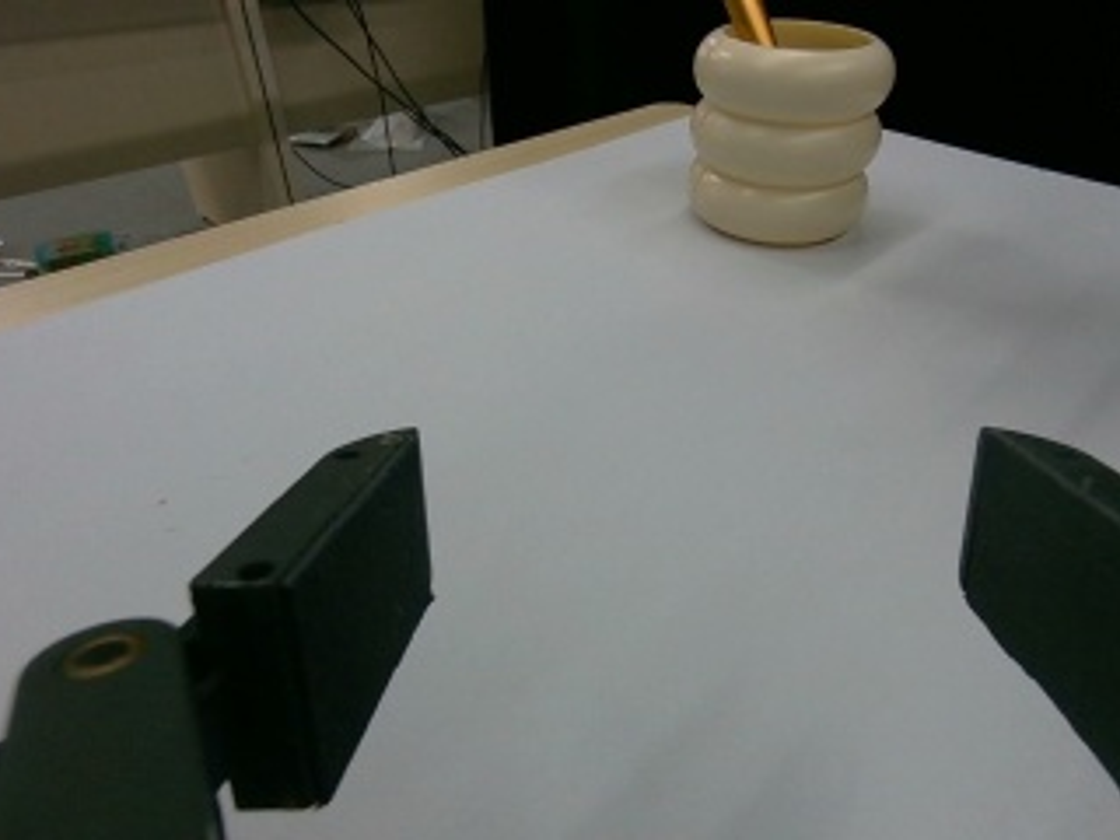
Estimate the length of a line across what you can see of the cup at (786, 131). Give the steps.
Physical size ≈ 10.0 cm
Opposite edges: (690, 125), (879, 137)
Size in pixels = sqrt((879 - 690)^2 + (137 - 125)^2) = 189 px
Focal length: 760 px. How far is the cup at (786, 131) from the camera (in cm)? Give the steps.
Depth = focal length * physical size / size in pixels = 760 * 10.0 / 189 = 40.2 cm
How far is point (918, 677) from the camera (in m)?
0.21
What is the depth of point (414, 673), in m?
0.20
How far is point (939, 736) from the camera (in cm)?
19.4
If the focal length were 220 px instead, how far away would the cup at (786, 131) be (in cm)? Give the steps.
Depth = focal length * physical size / size in pixels = 220 * 10.0 / 189 = 11.6 cm
